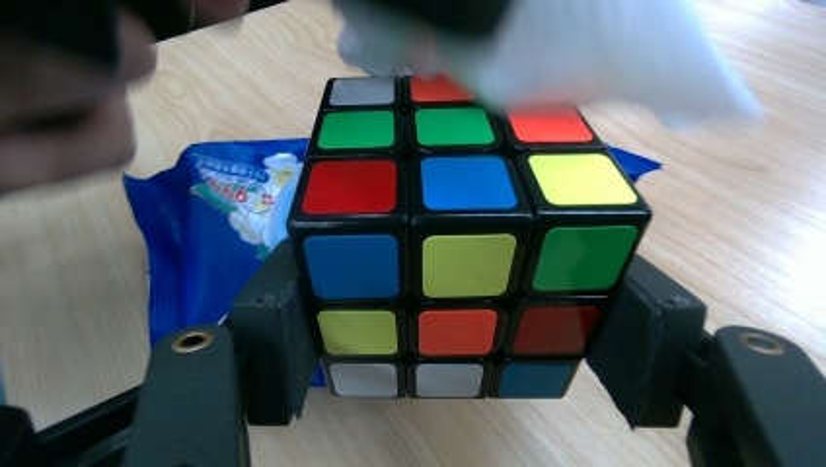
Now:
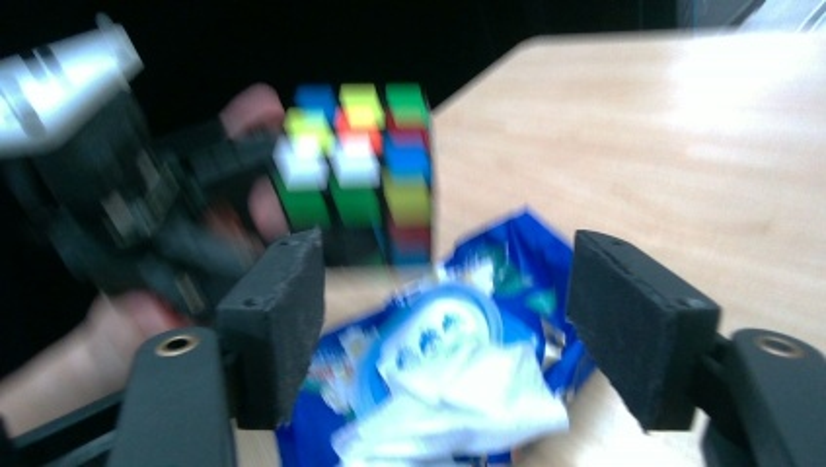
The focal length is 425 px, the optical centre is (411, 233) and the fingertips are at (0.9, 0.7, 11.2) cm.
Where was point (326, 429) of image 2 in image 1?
[232, 254]
